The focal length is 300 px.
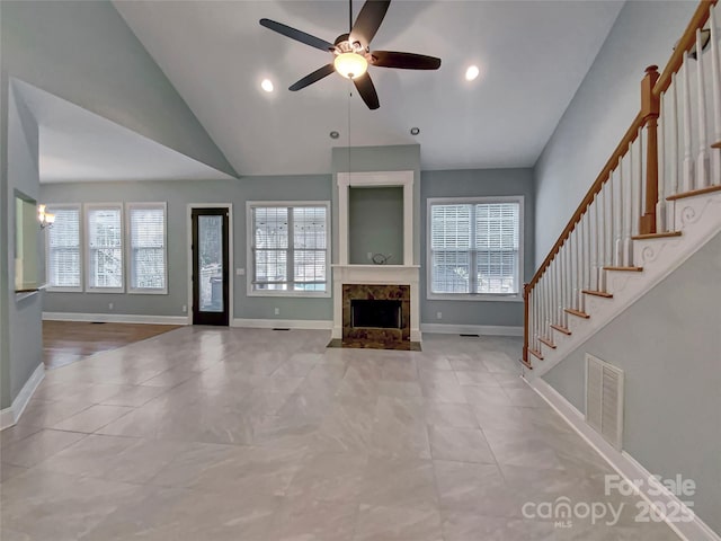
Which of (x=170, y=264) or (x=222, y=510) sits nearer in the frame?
(x=222, y=510)

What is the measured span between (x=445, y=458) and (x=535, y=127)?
4.88 m

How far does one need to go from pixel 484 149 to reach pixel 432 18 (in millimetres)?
2349

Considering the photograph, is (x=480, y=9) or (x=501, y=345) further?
(x=501, y=345)

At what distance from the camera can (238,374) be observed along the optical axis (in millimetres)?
3621

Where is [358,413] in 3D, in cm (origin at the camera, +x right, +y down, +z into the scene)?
(-2, 129, 271)

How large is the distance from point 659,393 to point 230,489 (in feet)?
8.30

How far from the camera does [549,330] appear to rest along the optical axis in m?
3.12

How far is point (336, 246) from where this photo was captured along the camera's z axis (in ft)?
17.1

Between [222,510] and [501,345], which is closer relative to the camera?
[222,510]

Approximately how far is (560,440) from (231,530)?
232 centimetres

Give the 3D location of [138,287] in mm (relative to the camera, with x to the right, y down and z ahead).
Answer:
(-4754, 373, 6410)

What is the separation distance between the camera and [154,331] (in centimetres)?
562

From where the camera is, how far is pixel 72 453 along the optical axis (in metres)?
2.13

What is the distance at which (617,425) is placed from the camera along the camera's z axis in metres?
1.98

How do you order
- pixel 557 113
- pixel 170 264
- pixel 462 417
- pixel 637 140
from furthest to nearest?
pixel 170 264, pixel 557 113, pixel 462 417, pixel 637 140

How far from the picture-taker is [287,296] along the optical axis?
20.0 feet

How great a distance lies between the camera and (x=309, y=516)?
160 cm

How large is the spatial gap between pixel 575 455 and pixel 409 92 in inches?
175

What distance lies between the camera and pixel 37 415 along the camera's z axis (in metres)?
2.65

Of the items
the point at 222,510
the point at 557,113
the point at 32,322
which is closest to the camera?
the point at 222,510

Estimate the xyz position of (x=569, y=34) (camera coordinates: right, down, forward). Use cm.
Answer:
(240, -271, 344)

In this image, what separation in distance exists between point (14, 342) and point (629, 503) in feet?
15.7
